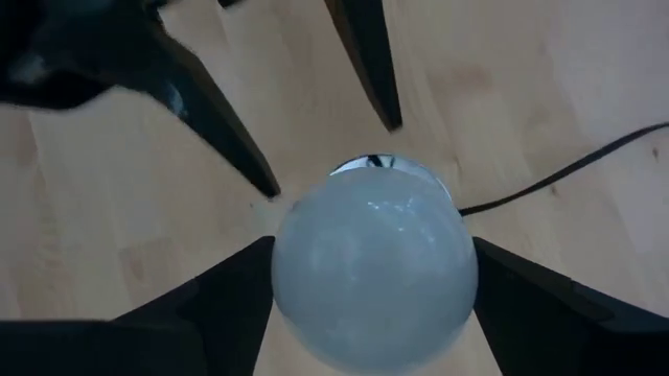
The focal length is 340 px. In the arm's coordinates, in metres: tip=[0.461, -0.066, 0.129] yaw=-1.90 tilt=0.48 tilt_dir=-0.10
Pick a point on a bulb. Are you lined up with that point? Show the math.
Bulb: at (374, 256)
Where the gripper would land: (370, 247)
Error right in the picture ≈ 0.002 m
Error up in the picture ≈ -0.002 m
Picture right, in the arm's axes = (cos(yaw), sin(yaw)) = (cos(-1.90), sin(-1.90)) = (-0.323, -0.946)
Picture up, in the arm's axes = (-sin(yaw), cos(yaw)) = (0.946, -0.323)
Move = error right × picture right + error up × picture up = 0.002 × (-0.323, -0.946) + (-0.002) × (0.946, -0.323) = (-0.003, -0.001) m
Target = tip + move = (0.461, -0.066) + (-0.003, -0.001) = (0.458, -0.067) m
Length of the move = √((-0.003)² + (-0.001)²) = 0.003 m
Lined up (within 0.02 m)? 0.003 < 0.02, so yes
